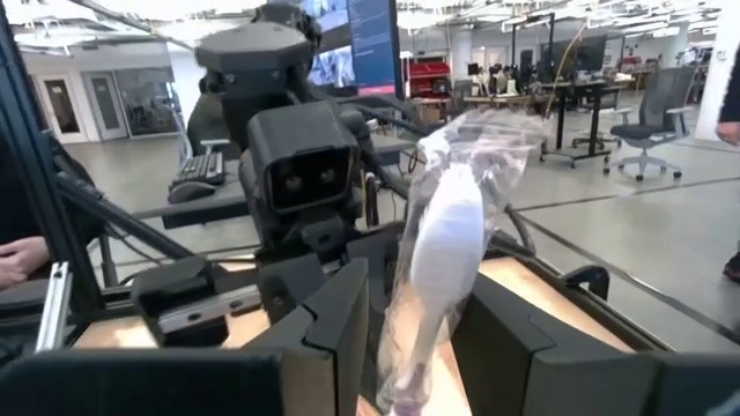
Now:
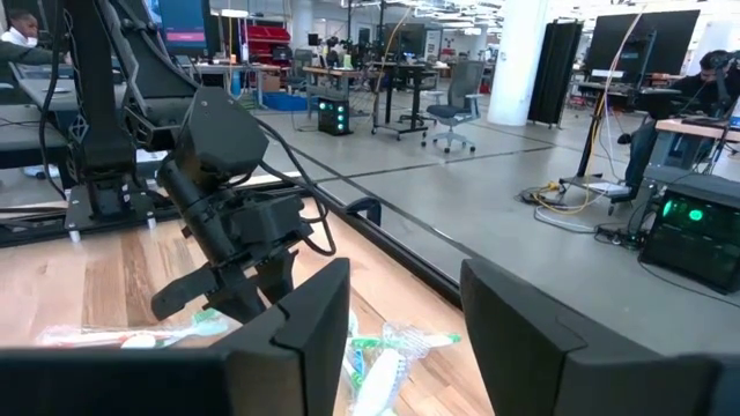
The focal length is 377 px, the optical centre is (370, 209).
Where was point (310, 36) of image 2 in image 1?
[470, 66]
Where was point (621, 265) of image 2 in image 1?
out of view
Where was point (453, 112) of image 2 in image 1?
[648, 132]
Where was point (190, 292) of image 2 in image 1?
moved
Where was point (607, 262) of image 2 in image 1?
out of view
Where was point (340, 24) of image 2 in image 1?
[501, 50]
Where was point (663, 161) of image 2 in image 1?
out of view
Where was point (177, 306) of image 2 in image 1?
moved
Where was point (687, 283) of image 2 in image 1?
out of view
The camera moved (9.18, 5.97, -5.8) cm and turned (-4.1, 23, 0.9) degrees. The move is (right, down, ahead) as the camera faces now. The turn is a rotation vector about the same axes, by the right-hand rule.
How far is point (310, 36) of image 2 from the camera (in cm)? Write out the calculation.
Match in image 1: (470, 66)
Lens distortion: small
Without the rotation = (470, 66) rotated by (4.1, -23, -0.9) degrees = (314, 37)
Parallax in x = 314 - 310 = 4 px, too small to triangulate
Estimated depth ≈ 517.9 cm
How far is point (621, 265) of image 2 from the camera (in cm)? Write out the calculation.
Match in image 1: out of view, so can't triangulate
Estimated depth ≈ 233.2 cm
